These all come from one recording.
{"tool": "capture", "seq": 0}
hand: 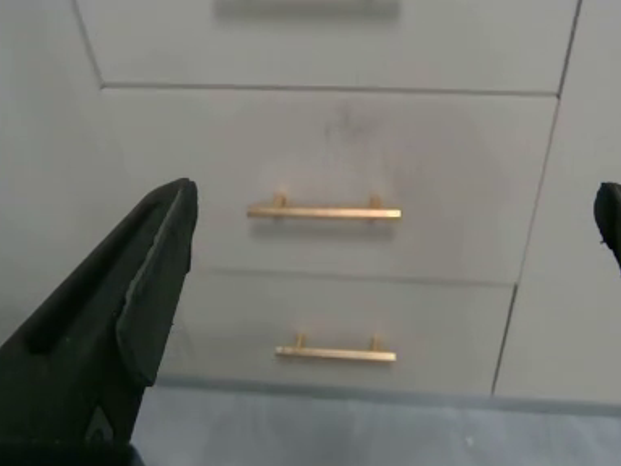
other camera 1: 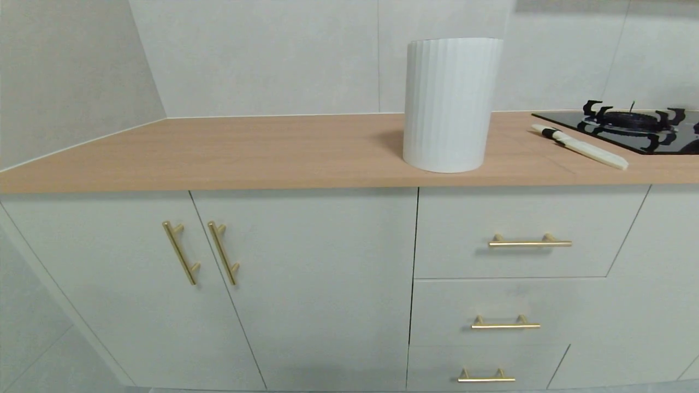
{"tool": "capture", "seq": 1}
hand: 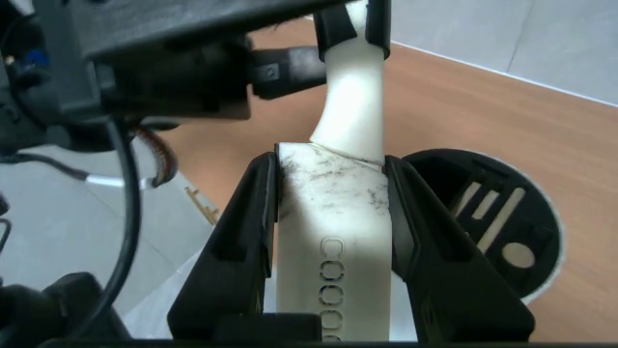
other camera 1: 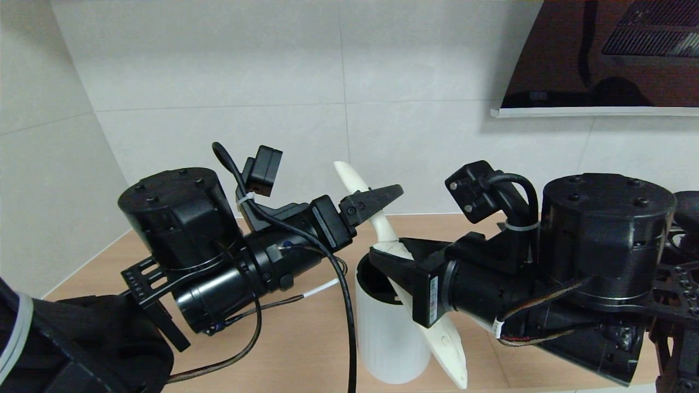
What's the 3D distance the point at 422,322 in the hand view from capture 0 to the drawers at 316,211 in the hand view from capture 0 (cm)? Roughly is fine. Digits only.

24

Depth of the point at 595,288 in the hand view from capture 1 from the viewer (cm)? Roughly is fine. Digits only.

39

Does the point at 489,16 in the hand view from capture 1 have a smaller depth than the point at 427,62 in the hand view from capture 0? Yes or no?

no

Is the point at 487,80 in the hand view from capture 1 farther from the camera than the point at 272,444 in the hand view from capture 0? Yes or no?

no

